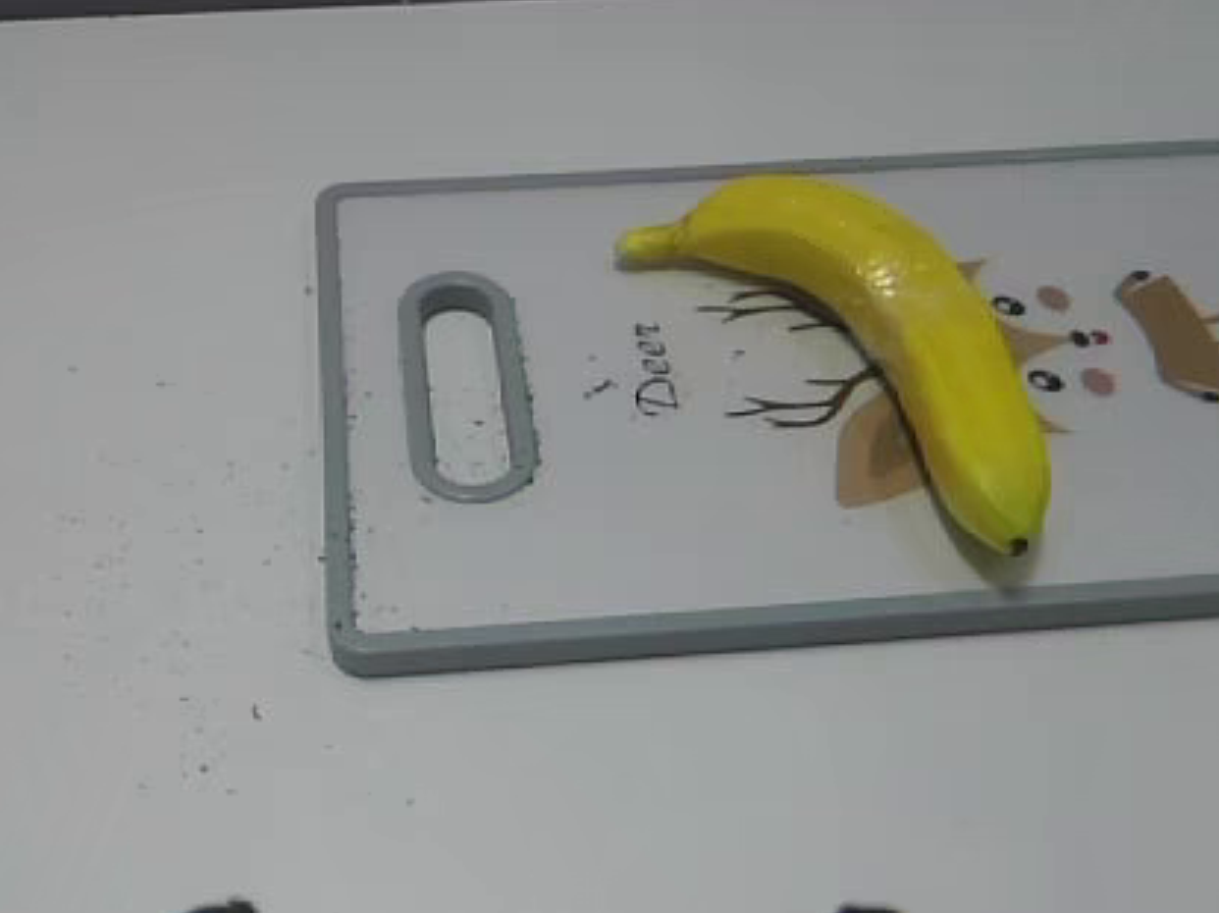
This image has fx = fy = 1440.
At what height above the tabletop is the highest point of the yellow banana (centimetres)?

4 cm

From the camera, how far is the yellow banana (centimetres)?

44 cm

